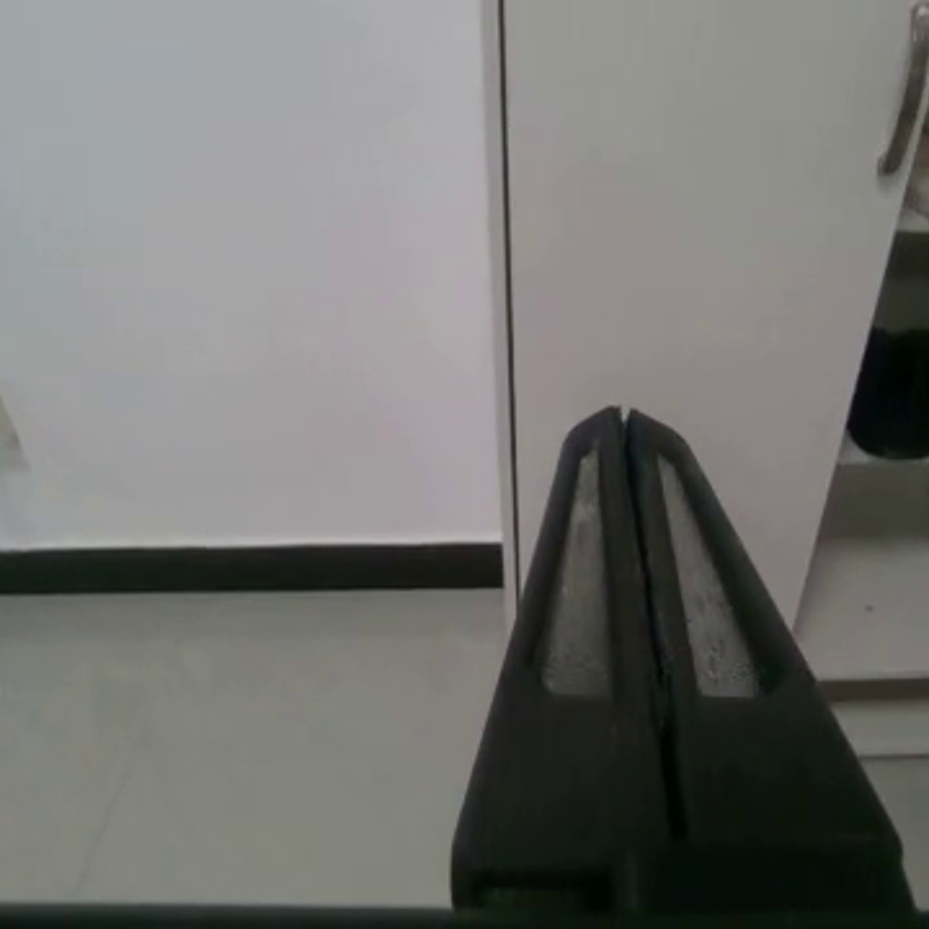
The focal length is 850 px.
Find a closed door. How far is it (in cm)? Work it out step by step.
Position in the image: (700, 336)
Edges: (512, 313), (873, 313)
Span in pixels = 873 - 512 = 361 px
True span ≈ 22.1 cm
Depth = focal length · true span / span in pixels = 850 · 22.1 / 361 = 52.0 cm
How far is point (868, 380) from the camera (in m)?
0.72
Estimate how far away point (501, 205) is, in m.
0.45
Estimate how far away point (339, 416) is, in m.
0.84
